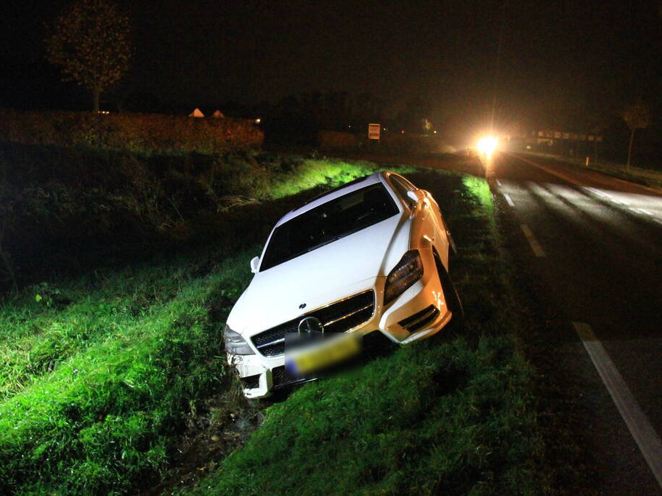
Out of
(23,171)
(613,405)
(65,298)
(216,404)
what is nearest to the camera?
(613,405)

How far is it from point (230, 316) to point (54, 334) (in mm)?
2671

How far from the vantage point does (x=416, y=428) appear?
11.8 feet

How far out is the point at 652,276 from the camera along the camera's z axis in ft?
23.5

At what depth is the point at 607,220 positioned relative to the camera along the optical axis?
12578 millimetres

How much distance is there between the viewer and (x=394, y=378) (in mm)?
4171

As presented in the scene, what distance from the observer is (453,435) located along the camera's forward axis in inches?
134

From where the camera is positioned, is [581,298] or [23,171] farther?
[23,171]

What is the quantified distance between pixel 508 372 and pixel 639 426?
93 cm

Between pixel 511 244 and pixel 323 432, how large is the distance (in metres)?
6.82

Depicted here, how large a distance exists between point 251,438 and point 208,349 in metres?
1.64

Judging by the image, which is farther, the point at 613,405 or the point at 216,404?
the point at 216,404

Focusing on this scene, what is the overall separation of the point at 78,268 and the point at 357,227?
5660mm

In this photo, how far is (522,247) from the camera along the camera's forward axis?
936 centimetres

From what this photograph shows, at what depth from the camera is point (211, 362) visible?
546cm

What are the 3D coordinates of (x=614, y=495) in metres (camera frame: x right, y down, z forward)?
(1.56, 1.37, 2.91)

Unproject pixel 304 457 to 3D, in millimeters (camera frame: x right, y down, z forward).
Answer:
(-183, 1428, 3566)

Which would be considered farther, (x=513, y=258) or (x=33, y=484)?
(x=513, y=258)

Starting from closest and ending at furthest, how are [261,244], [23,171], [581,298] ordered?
[581,298] → [261,244] → [23,171]

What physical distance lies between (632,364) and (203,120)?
2337 centimetres

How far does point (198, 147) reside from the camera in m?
24.3

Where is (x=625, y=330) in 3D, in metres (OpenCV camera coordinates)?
(2.90, 0.81, 5.21)

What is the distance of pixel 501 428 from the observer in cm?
342
